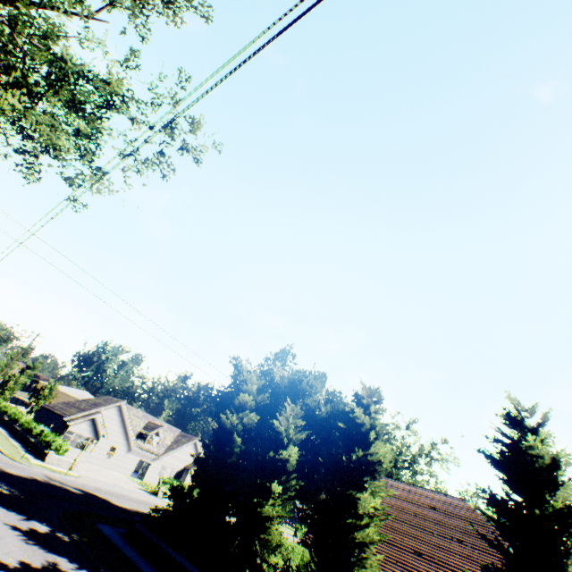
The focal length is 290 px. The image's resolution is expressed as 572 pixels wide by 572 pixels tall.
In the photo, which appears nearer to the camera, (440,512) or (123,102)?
(123,102)

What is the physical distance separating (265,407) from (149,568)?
33.5 feet

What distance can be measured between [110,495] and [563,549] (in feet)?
96.0

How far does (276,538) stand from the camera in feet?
45.1

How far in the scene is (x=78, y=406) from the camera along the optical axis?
38.7m

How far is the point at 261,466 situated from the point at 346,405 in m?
7.83

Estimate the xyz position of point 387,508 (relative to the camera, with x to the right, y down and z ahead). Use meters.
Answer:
(4.39, 9.62, 12.39)

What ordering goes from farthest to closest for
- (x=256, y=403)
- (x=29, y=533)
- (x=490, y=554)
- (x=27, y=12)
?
(x=256, y=403)
(x=490, y=554)
(x=29, y=533)
(x=27, y=12)

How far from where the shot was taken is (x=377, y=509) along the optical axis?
12.3 metres

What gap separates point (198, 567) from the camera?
52.3 feet

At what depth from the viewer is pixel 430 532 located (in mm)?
14273

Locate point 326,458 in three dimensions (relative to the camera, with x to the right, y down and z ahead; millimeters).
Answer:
(1930, 8163, 13570)

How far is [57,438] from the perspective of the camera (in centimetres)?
2767

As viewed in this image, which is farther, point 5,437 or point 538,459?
point 5,437

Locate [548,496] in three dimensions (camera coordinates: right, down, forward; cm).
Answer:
(896, 719, 977)

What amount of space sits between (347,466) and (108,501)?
20.6 metres

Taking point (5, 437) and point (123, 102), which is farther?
point (5, 437)

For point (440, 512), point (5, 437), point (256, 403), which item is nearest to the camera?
point (440, 512)

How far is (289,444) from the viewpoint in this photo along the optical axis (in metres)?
15.7

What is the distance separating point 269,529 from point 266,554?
951mm

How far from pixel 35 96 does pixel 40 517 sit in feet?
64.7

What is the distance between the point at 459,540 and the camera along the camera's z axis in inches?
538

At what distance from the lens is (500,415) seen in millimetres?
11703
